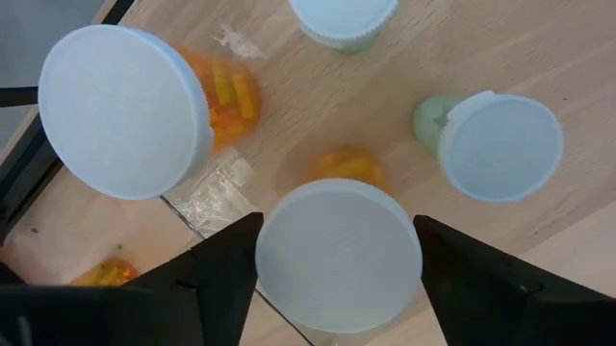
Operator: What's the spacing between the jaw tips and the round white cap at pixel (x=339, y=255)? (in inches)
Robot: 1.1 inches
